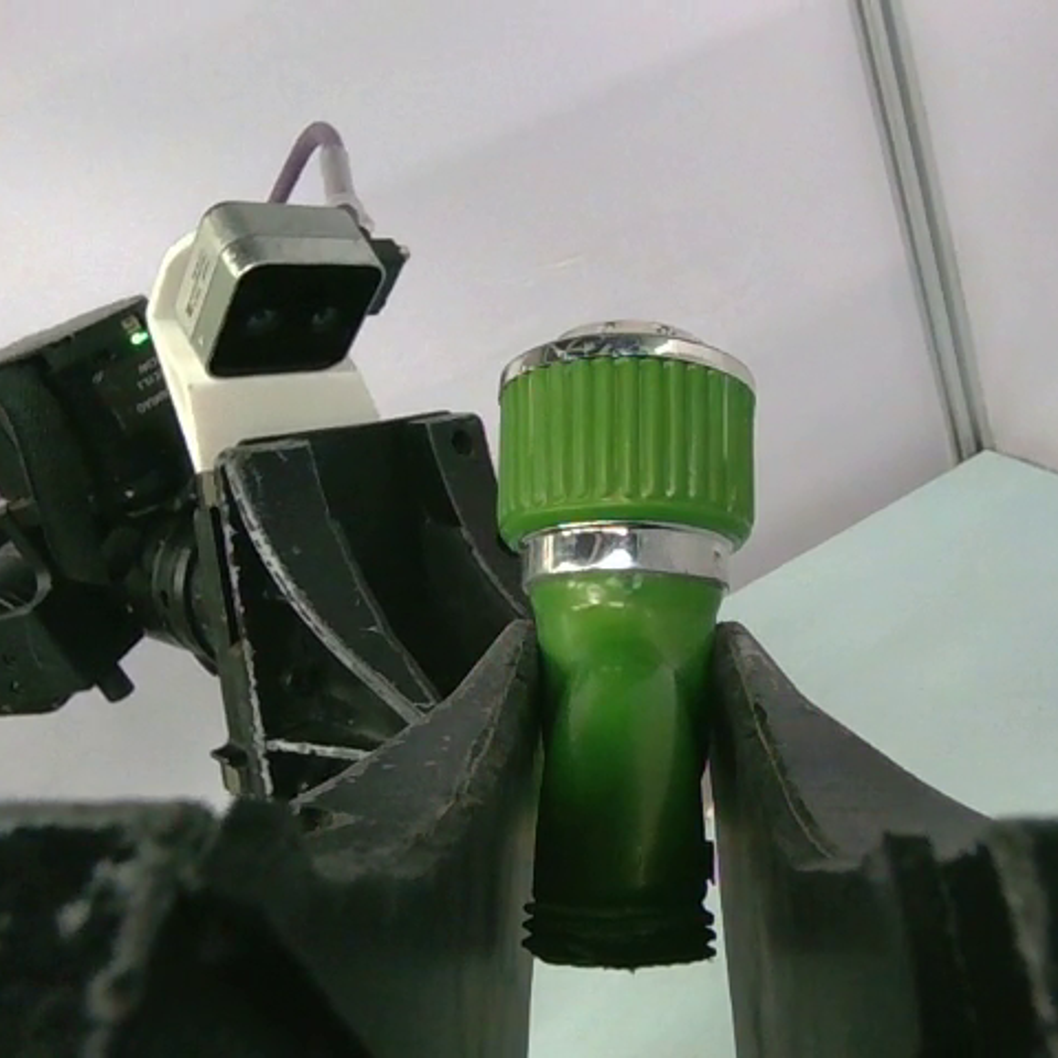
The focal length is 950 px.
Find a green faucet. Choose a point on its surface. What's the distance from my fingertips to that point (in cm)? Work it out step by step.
Where the fingertips would meet: pixel (627, 644), depth ≈ 14.9 cm
Green faucet: pixel (627, 402), depth ≈ 12.3 cm
Ahead = object depth - fingertip depth = 12.3 - 14.9 = -2.6 cm
Right of the fingertips ≈ 0.0 cm
Down from the fingertips ≈ -3.4 cm
Total distance = √(ahead² + right² + down²) = √((-2.6)² + 0.0² + (-3.4)²) = 4.3 cm
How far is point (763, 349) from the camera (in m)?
0.869
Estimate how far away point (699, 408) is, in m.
0.126
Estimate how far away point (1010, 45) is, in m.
0.699
